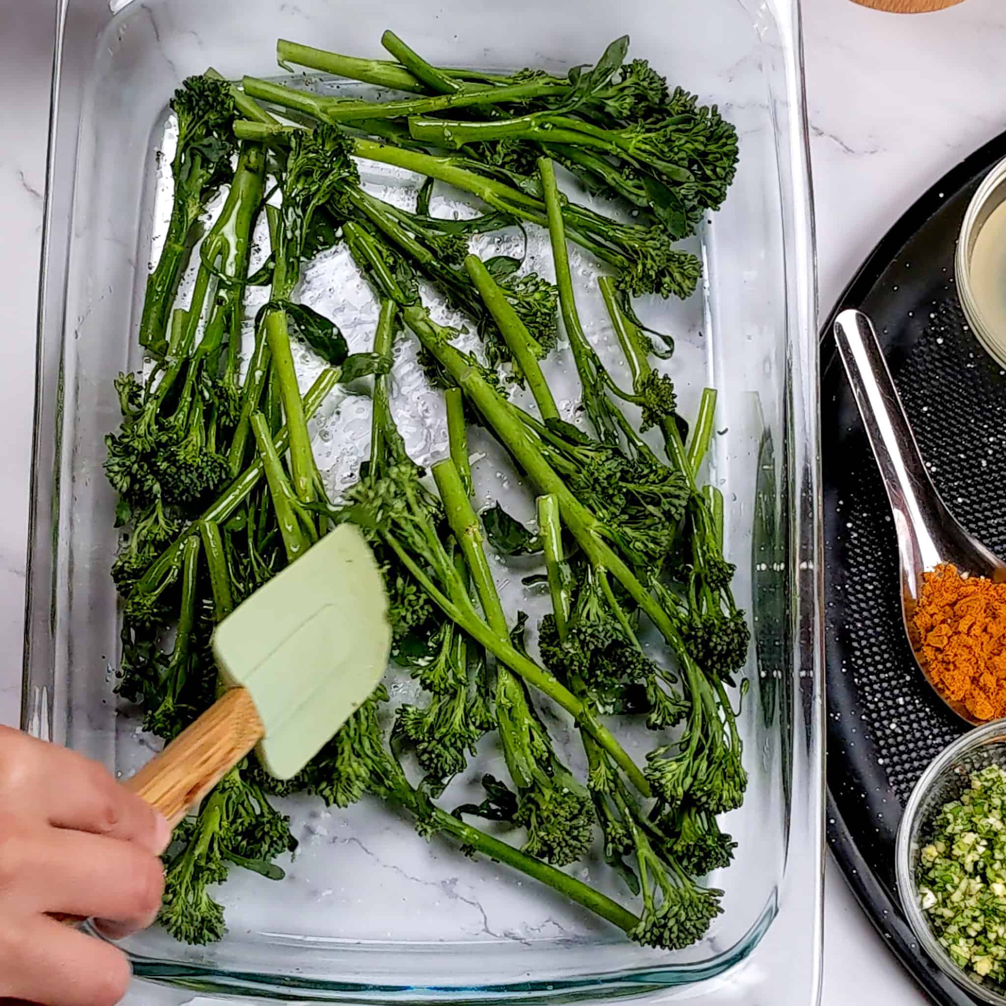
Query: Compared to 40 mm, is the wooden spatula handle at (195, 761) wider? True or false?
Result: False
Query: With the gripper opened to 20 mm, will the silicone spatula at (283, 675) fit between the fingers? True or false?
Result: False
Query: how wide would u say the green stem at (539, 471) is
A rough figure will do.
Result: 7 mm
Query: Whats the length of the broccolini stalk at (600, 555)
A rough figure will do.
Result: 195 mm
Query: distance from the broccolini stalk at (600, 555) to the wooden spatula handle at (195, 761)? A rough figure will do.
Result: 154 mm
